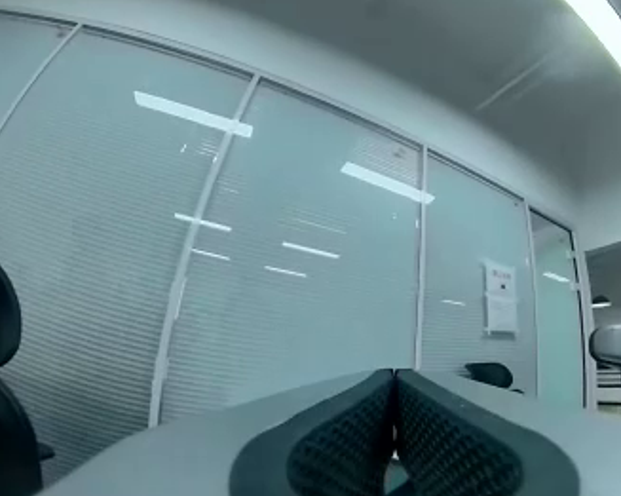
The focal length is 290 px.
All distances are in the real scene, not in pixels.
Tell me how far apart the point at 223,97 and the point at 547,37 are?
8.997 feet

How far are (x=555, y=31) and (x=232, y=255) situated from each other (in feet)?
10.167

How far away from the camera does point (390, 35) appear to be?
1995mm

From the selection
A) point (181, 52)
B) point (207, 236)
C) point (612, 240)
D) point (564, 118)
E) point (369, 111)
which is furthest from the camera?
point (564, 118)

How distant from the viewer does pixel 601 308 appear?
3.324m

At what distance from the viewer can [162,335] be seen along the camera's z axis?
3.615ft

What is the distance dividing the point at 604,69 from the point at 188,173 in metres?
3.603

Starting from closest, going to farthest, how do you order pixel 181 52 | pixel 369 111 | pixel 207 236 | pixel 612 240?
pixel 207 236
pixel 181 52
pixel 369 111
pixel 612 240

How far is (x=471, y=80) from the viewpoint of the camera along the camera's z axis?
2213 mm

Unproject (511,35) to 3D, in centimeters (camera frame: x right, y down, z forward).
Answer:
(167.7, -194.8, 174.7)

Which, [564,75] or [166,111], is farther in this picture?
[564,75]

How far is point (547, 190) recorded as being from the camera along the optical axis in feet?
7.324

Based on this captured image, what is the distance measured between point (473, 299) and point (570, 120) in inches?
104.71

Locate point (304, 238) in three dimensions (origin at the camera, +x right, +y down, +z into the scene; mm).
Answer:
(-28, -44, 1371)

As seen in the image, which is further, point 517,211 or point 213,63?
point 517,211

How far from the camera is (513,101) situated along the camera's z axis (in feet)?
7.404

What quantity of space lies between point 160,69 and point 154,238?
911mm

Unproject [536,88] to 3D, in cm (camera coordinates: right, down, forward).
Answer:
(222.5, -168.1, 207.7)

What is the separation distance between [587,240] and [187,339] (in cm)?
363.4

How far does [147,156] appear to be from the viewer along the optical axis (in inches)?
49.11

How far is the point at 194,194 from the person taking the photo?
1.272 meters

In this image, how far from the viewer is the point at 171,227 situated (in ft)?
3.980

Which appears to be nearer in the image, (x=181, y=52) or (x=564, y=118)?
(x=181, y=52)
